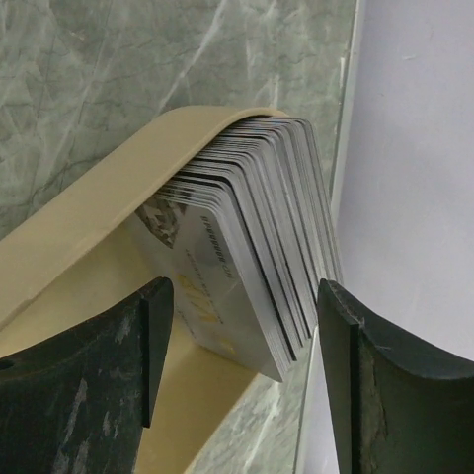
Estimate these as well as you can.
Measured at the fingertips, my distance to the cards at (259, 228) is 2.4 cm.
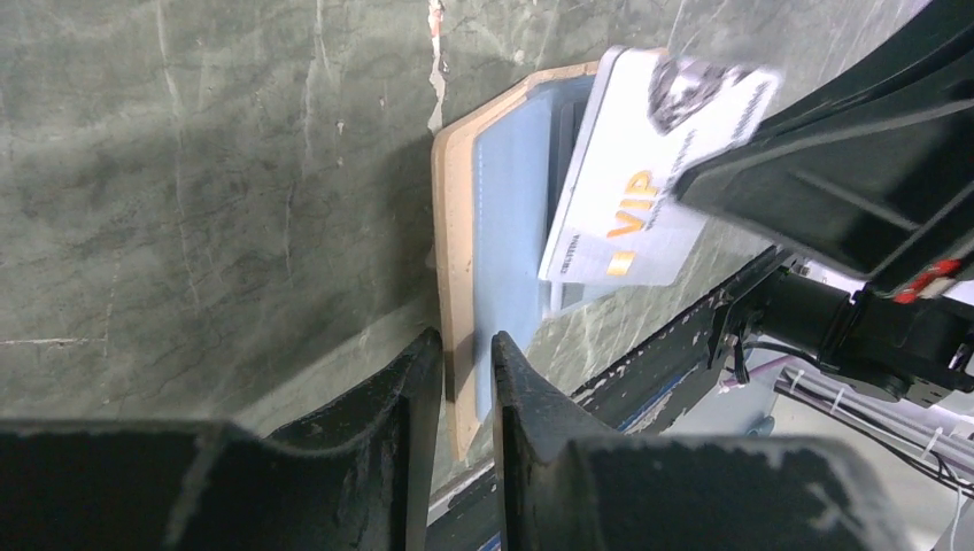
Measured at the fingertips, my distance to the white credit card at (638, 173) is 7.8 cm.
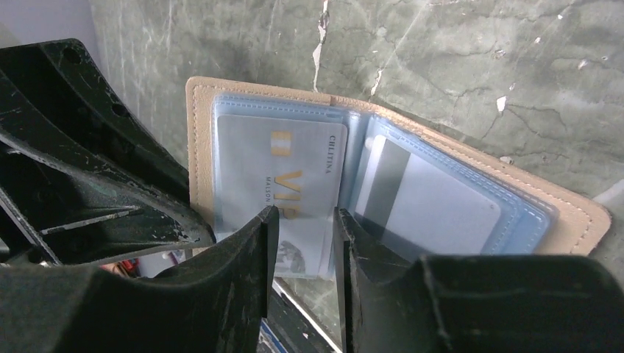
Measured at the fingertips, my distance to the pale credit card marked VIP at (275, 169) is 2.6 cm.
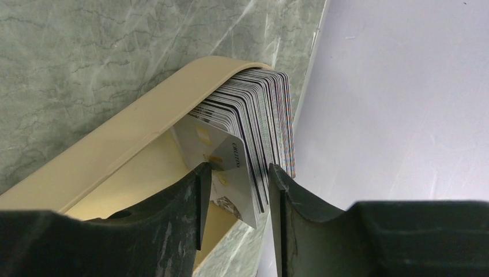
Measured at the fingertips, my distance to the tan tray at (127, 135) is 6.6 cm.
